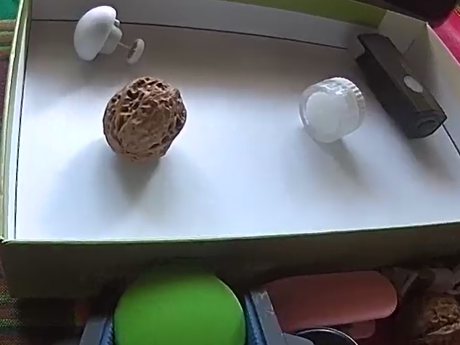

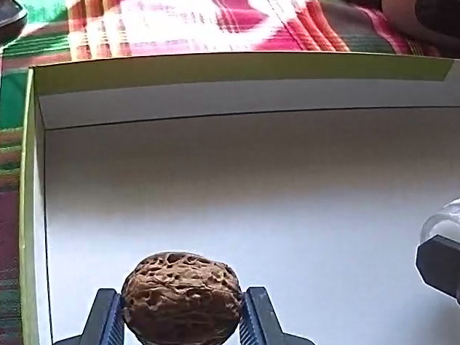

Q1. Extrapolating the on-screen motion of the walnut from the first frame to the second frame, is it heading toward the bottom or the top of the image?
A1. The bottom

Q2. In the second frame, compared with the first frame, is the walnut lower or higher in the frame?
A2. Lower

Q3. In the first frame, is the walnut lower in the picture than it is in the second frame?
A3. No

